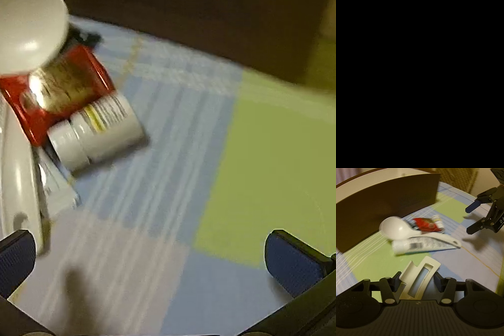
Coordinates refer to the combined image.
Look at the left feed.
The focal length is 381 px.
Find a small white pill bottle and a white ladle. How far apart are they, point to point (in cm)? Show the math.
Small white pill bottle: pixel (97, 127), depth ≈ 19.1 cm
White ladle: pixel (20, 37), depth ≈ 25.2 cm
Offset in the image plane ≈ 9.4 cm
Depth offset = 25.2 - 19.1 = 6.1 cm
Total distance = √(offset in the image plane² + depth offset²) = √(9.4² + 6.1²) = 11.2 cm
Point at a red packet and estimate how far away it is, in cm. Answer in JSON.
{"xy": [58, 87], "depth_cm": 20.7}
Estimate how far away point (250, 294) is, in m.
0.17
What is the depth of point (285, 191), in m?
0.20
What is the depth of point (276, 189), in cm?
19.6
